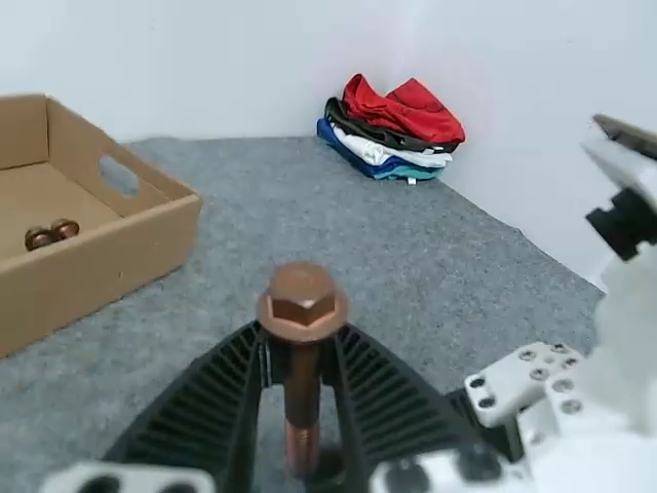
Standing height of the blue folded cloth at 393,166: 3.2 cm
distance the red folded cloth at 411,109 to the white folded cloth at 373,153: 11.4 cm
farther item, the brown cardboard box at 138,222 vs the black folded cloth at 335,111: the black folded cloth
